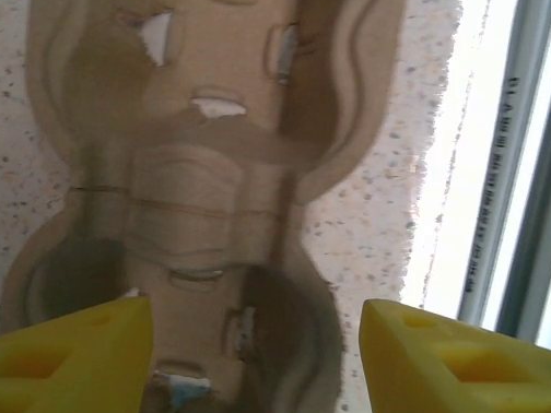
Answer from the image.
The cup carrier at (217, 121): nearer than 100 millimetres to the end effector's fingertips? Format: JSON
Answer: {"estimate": true}
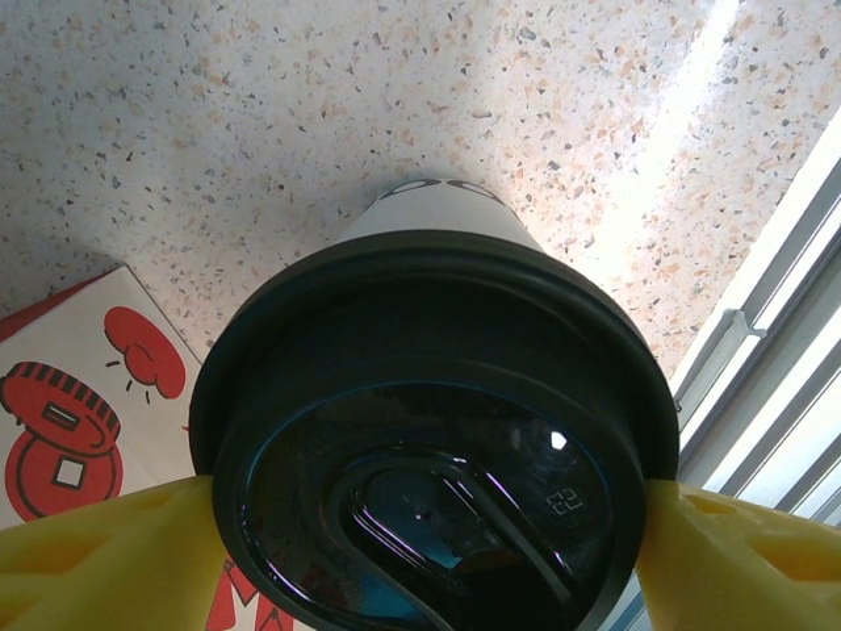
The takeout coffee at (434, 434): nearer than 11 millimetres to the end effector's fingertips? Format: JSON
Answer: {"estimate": false}
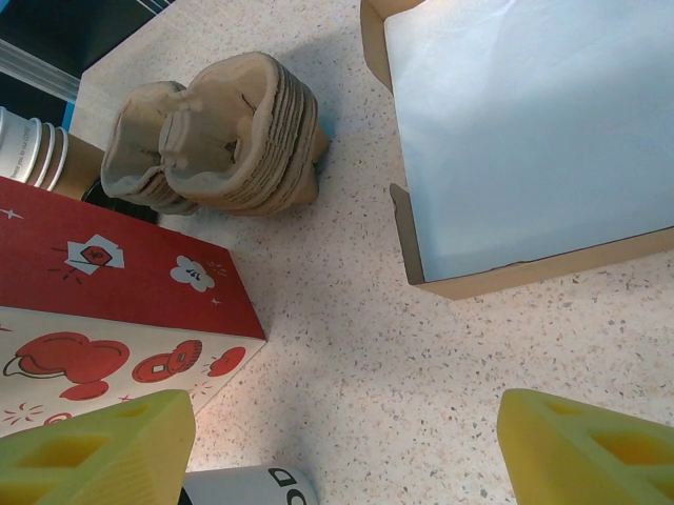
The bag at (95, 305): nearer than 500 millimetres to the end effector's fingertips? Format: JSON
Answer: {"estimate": true}
